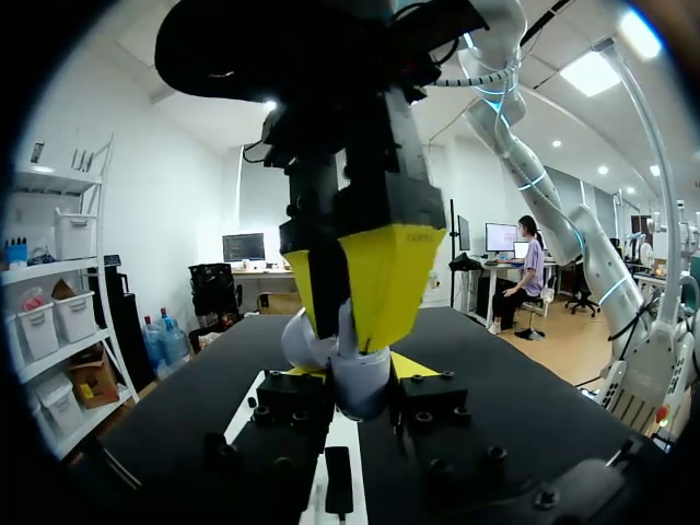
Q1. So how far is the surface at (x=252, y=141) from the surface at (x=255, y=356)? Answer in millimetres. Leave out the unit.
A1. 3222

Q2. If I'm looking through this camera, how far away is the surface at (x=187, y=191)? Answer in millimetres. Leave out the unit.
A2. 2013

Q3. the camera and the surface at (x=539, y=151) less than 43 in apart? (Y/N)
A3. N

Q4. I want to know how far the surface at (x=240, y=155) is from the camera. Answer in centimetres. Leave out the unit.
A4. 273.0

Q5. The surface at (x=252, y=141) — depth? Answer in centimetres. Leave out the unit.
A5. 262.7

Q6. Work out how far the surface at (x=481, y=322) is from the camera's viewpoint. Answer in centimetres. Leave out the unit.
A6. 231.7

